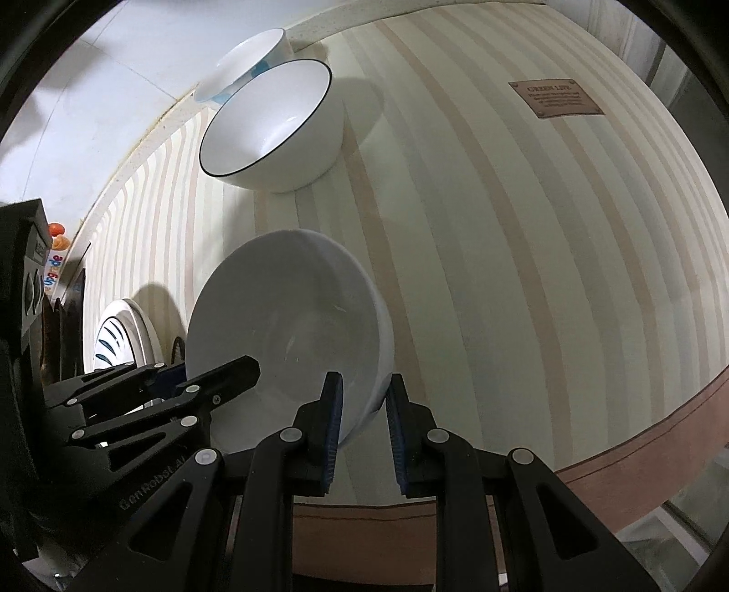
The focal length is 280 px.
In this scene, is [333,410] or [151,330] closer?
[333,410]

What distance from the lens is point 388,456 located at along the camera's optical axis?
15.1cm

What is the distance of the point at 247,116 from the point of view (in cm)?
20.2

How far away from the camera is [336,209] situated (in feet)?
0.61

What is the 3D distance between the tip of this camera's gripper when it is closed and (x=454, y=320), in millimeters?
61

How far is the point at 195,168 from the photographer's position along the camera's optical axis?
260 millimetres

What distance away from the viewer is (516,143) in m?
0.15

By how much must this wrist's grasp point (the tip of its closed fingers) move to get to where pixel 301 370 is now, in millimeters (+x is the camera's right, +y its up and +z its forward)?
(-42, -2, 45)

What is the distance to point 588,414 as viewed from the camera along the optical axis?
4.57 inches

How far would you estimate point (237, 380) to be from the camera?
0.495 feet

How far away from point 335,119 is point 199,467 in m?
0.21

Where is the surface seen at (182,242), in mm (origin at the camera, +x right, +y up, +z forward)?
(-188, 70, 242)

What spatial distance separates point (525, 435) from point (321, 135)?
225 millimetres

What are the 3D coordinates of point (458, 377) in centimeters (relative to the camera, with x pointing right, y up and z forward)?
(5.1, -3.7, 14.6)

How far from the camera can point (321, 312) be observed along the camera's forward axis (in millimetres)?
172

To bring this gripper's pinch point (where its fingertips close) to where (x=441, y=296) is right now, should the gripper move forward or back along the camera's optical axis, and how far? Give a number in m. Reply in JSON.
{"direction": "forward", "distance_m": 0.026}

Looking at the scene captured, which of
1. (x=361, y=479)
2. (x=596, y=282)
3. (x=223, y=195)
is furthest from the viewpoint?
(x=223, y=195)

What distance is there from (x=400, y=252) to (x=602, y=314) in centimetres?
13.1

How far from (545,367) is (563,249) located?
0.07 m

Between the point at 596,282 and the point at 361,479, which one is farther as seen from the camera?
the point at 361,479

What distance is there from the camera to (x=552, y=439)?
12.2 centimetres

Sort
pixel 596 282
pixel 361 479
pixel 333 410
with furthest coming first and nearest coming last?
1. pixel 361 479
2. pixel 596 282
3. pixel 333 410

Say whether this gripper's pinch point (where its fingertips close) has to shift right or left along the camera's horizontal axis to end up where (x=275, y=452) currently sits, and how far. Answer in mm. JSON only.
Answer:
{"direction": "left", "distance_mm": 26}

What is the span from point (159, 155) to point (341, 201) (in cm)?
38.6

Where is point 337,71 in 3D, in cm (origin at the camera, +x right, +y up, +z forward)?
(-2.8, 24.6, 21.2)

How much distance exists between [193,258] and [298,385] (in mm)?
166
